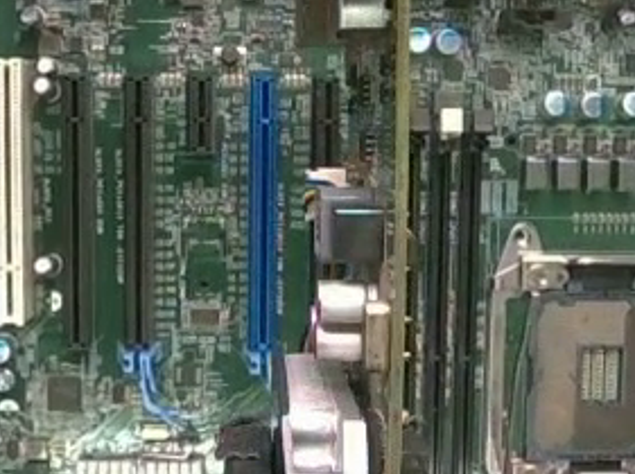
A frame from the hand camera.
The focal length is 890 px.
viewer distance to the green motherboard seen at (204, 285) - 29.5 cm
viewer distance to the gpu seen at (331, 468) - 12.5 cm
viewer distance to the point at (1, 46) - 28.0 cm
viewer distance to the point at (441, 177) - 29.4 cm
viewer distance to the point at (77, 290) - 28.9 cm
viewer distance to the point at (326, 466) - 12.5 cm
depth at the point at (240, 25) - 28.6 cm
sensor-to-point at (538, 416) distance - 30.9 cm
